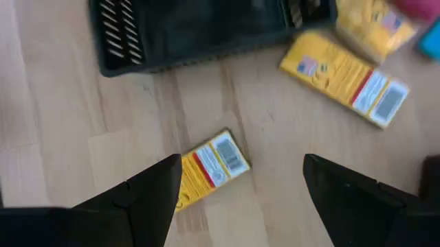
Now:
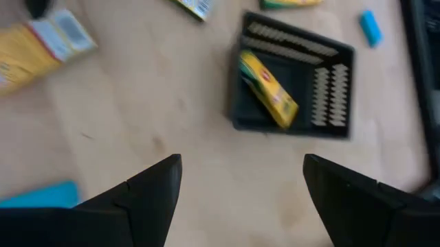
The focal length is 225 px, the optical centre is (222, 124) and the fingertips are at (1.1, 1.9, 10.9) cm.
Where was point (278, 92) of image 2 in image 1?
out of view
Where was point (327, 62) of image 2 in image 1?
out of view
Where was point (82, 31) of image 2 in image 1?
[238, 155]
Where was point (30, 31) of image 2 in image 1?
[195, 160]
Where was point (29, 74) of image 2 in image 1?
[191, 200]
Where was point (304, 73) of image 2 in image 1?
out of view
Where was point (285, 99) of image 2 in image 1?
out of view
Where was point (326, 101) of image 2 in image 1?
out of view
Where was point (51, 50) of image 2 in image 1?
[210, 177]
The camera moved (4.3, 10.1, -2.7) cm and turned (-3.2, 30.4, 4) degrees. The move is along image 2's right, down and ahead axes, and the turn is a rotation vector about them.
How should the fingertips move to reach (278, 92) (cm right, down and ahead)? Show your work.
Same point in image 1: out of view, so can't triangulate
Depth ~ 25.7 cm
Right of the camera = (x - centre x) * depth / focal length = (278 - 222) * 25.7 / 225 = 6.4 cm
Down from the camera = (y - centre y) * depth / focal length = (92 - 124) * 25.7 / 225 = -3.7 cm
From the fingertips = (right, down, depth) - fingertips = (6.4, -3.7, 25.7) - (1.1, 1.9, 10.9) = (5.3, -5.6, 14.8) cm
Would the fingertips close on that exact spot? no
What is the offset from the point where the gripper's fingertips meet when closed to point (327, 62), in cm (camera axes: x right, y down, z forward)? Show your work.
Same point in image 1: out of view, so can't triangulate
Depth ~ 28.4 cm
Right of the camera ~ 13.4 cm
Down from the camera ~ -7.9 cm
From the fingertips = (right, down, depth) - fingertips = (13.4, -7.9, 28.4) - (1.1, 1.9, 10.9) = (12.3, -9.8, 17.5) cm
Would the fingertips close on that exact spot? no
